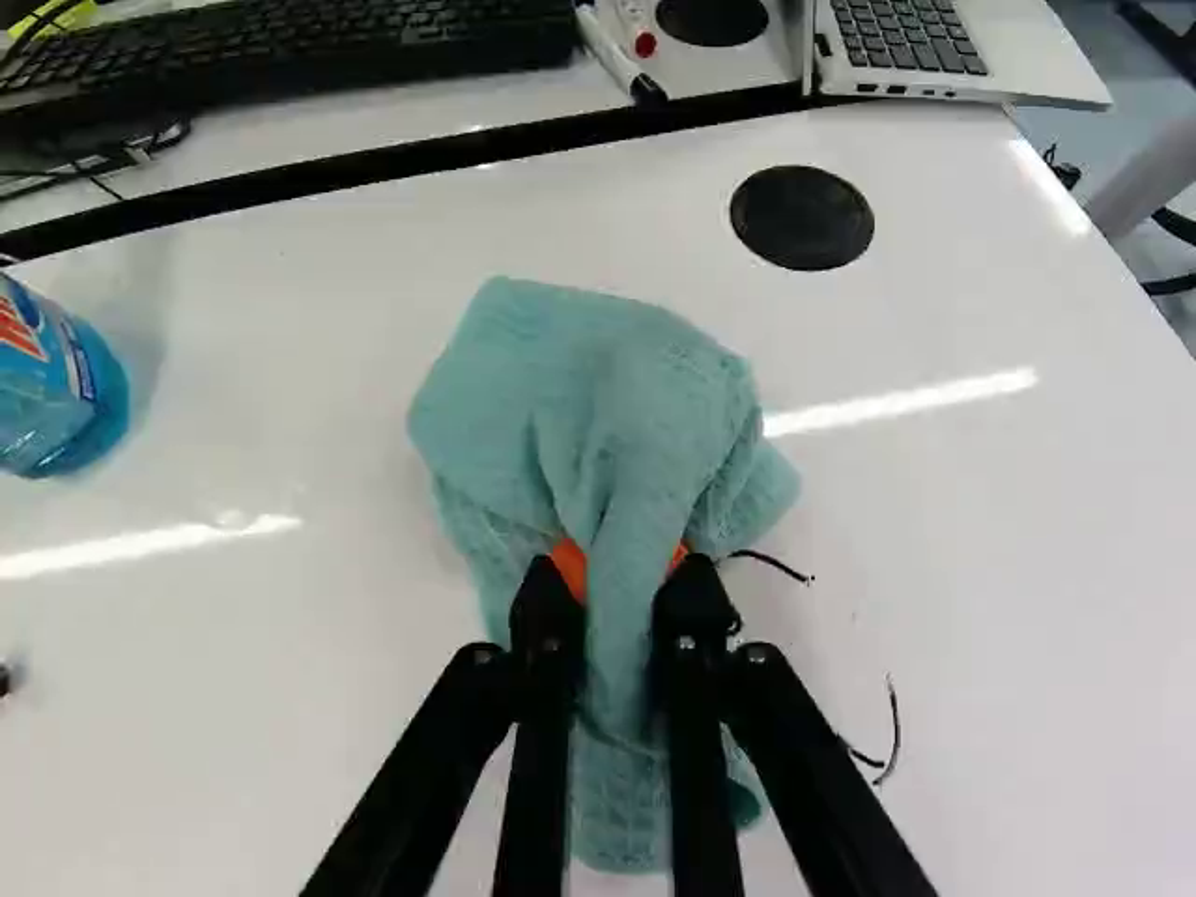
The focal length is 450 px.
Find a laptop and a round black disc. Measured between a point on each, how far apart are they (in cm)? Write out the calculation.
Laptop: pixel (982, 51), depth ~ 31.9 cm
Round black disc: pixel (798, 215), depth ~ 28.5 cm
Gap in the image plane ~ 21.8 cm
Depth gap = 31.9 - 28.5 = 3.4 cm
Distance = sqrt(gap in the image plane**2 + depth gap**2) = sqrt(21.8**2 + 3.4**2) = 22.1 cm
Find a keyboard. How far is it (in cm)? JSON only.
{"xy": [886, 32], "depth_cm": 32.3}
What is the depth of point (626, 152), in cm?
30.9
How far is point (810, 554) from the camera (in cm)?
21.3
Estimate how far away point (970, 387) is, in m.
0.243
